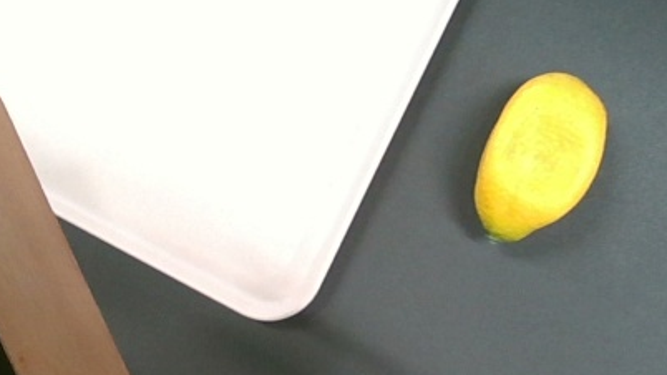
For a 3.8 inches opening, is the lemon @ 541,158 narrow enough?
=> Yes
